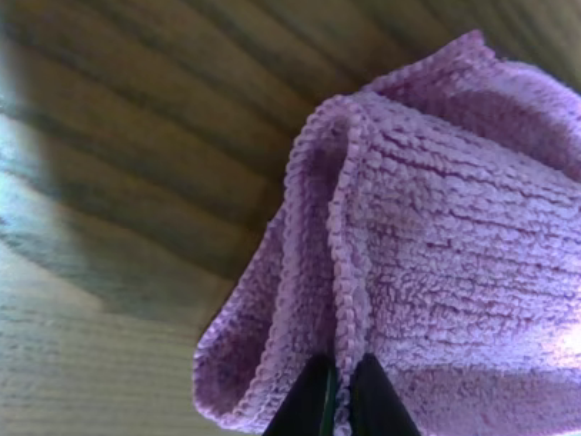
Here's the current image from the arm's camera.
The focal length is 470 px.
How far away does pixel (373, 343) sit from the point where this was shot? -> Somewhere near 0.109 m.
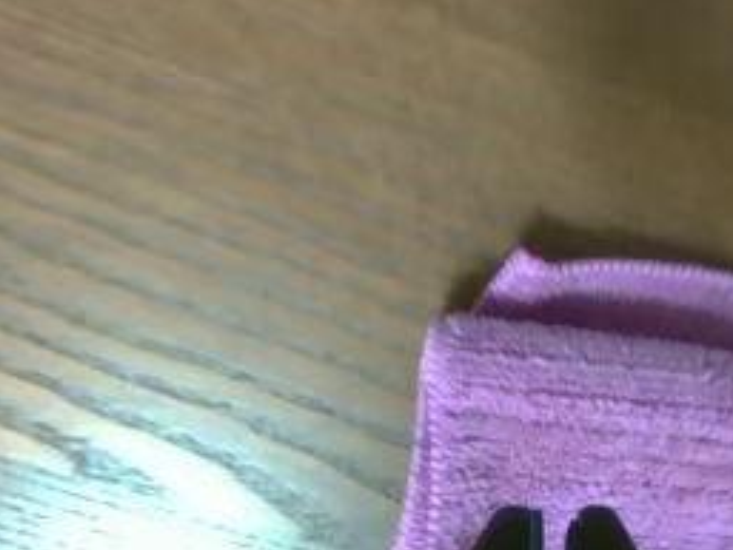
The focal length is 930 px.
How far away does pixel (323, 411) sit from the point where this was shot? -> Somewhere near 0.248 m.
